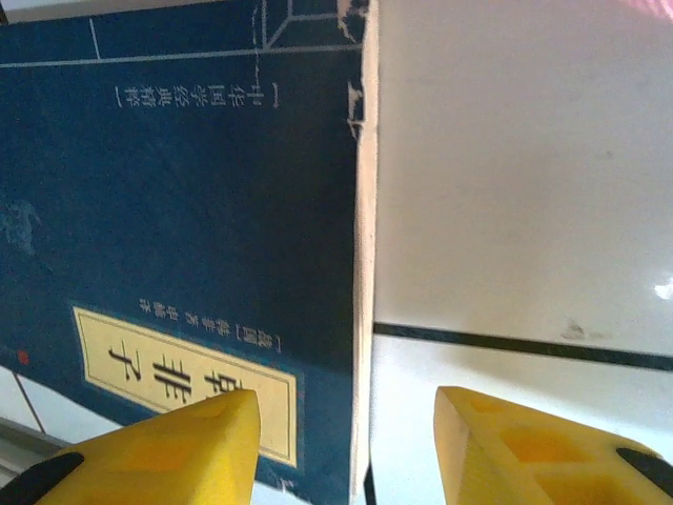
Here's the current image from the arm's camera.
* **lateral and vertical fingertip move to the dark blue book at (190, 210):** Left 4.4 centimeters / up 3.1 centimeters.
* **approach-axis distance from the gripper tips to the dark blue book at (190, 210):** 4.4 centimeters.
